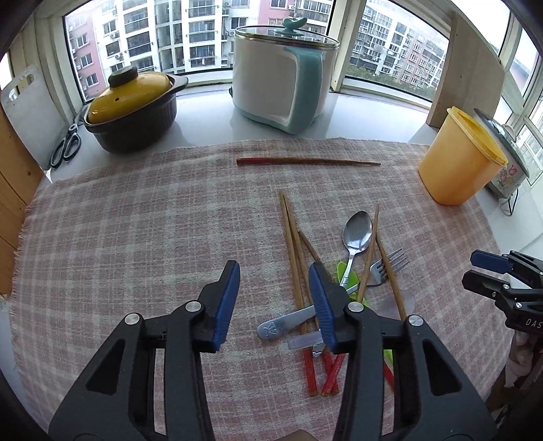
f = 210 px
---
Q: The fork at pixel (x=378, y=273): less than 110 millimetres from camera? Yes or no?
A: no
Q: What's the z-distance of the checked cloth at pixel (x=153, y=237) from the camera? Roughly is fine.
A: The depth of the checked cloth at pixel (x=153, y=237) is 198 millimetres.
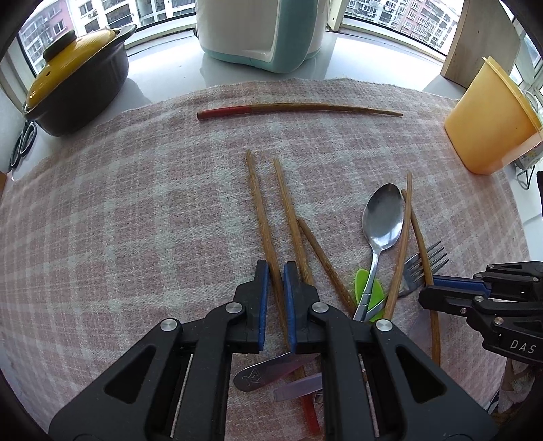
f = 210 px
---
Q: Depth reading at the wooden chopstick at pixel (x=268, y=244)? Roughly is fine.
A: The wooden chopstick at pixel (x=268, y=244) is at a depth of 130 millimetres.
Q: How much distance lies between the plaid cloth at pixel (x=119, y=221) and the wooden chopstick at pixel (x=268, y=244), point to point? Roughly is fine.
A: The direct distance between the plaid cloth at pixel (x=119, y=221) and the wooden chopstick at pixel (x=268, y=244) works out to 113 millimetres.
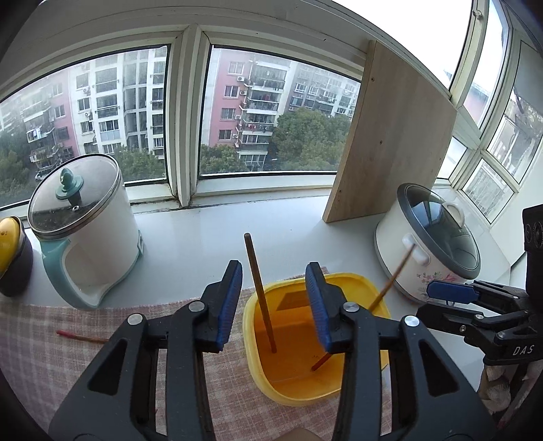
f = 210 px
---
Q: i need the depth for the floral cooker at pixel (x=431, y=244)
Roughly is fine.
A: The distance between the lens and the floral cooker at pixel (x=431, y=244) is 273 millimetres.
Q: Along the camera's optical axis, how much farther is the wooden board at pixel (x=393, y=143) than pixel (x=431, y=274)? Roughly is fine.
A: The distance from the camera to the wooden board at pixel (x=393, y=143) minus the distance to pixel (x=431, y=274) comes out to 124 millimetres.
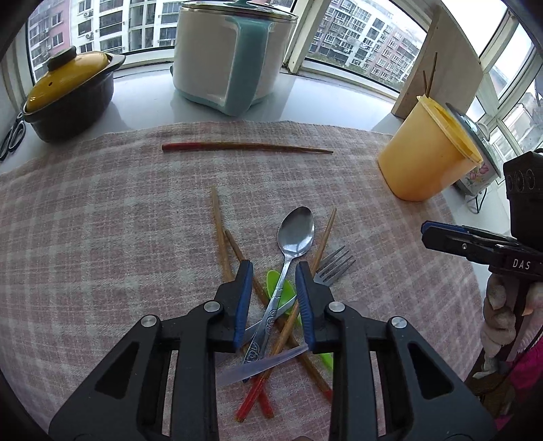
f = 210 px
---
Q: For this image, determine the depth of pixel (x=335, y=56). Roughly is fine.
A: The distance between the camera and pixel (x=335, y=56) comes out to 431 millimetres.
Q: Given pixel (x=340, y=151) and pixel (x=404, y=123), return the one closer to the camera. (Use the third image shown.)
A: Out of pixel (x=340, y=151) and pixel (x=404, y=123), closest to the camera is pixel (x=404, y=123).
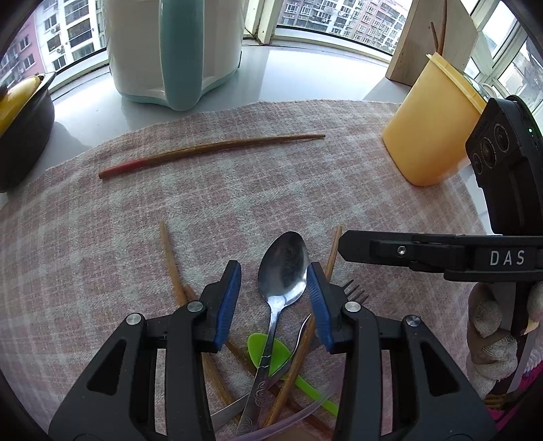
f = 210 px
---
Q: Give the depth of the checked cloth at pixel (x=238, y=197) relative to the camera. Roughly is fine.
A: The checked cloth at pixel (x=238, y=197) sits 156 millimetres from the camera.
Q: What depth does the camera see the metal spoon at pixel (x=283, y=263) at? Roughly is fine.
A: In this image, the depth of the metal spoon at pixel (x=283, y=263) is roughly 135 millimetres.
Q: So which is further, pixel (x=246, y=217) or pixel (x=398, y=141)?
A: Depth comparison of pixel (x=246, y=217) and pixel (x=398, y=141): the farther is pixel (x=398, y=141).
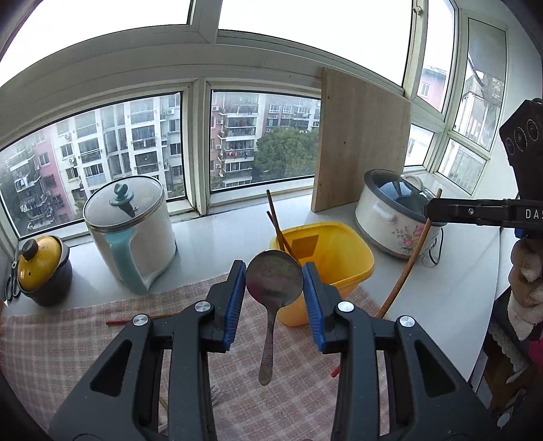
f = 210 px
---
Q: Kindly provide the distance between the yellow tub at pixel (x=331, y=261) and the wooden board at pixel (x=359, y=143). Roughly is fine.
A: As the crow flies, the yellow tub at pixel (x=331, y=261) to the wooden board at pixel (x=359, y=143) is 409 millimetres.
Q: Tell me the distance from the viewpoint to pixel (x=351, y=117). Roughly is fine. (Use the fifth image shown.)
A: Measured from the camera, pixel (x=351, y=117) is 237 millimetres away.
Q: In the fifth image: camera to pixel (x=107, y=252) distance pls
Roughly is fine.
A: From where the picture was taken, pixel (x=107, y=252) is about 116 millimetres away.
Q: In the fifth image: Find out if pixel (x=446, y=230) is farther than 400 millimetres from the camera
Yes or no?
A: no
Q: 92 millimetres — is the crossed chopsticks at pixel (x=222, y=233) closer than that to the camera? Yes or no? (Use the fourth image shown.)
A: no
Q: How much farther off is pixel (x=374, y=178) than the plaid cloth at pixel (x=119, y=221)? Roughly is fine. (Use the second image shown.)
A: From the viewpoint, pixel (x=374, y=178) is farther than the plaid cloth at pixel (x=119, y=221) by approximately 30 millimetres.
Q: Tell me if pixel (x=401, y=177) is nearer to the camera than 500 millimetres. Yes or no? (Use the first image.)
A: yes
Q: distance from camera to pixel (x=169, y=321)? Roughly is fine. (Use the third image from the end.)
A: From the lens, pixel (x=169, y=321) is about 70 millimetres away.
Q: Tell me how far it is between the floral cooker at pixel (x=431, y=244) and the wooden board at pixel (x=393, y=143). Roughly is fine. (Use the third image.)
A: Measured in 3D, the distance from the floral cooker at pixel (x=431, y=244) to the wooden board at pixel (x=393, y=143) is 255 millimetres.
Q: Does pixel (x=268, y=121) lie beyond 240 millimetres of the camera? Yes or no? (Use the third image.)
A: yes
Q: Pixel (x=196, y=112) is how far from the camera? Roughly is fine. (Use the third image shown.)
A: The depth at pixel (x=196, y=112) is 305 millimetres.
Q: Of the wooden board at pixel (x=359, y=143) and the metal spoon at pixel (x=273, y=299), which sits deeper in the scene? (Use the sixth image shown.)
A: When the wooden board at pixel (x=359, y=143) and the metal spoon at pixel (x=273, y=299) are compared by camera distance, the farther is the wooden board.
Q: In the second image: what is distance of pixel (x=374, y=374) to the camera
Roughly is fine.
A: Looking through the camera, pixel (x=374, y=374) is about 49 millimetres away.
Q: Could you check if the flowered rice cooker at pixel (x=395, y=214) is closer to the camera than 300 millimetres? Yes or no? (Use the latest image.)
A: no
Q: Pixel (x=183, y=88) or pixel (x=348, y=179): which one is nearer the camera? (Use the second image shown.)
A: Between pixel (x=183, y=88) and pixel (x=348, y=179), the one more in the foreground is pixel (x=348, y=179).
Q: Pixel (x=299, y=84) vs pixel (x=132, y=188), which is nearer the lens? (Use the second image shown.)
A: Of pixel (x=299, y=84) and pixel (x=132, y=188), the one in front from the camera's view is pixel (x=132, y=188).
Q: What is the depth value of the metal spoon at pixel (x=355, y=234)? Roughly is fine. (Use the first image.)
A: The metal spoon at pixel (x=355, y=234) sits 220 millimetres from the camera.
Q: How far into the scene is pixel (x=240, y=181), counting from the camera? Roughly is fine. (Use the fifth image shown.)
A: The distance between the lens and pixel (x=240, y=181) is 163 millimetres.
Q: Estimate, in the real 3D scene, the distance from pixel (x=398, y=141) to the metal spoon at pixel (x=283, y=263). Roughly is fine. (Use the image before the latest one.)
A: The estimated distance from the metal spoon at pixel (x=283, y=263) to pixel (x=398, y=141) is 199 millimetres.
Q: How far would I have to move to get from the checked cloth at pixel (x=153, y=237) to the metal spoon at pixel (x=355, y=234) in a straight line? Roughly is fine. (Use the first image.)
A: The checked cloth at pixel (x=153, y=237) and the metal spoon at pixel (x=355, y=234) sit about 222 millimetres from each other.
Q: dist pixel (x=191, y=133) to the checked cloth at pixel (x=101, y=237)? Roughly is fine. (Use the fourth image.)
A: Measured point to point, pixel (x=191, y=133) and the checked cloth at pixel (x=101, y=237) are 157 millimetres apart.
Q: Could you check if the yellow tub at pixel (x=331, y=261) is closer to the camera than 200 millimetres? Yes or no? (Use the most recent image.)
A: no
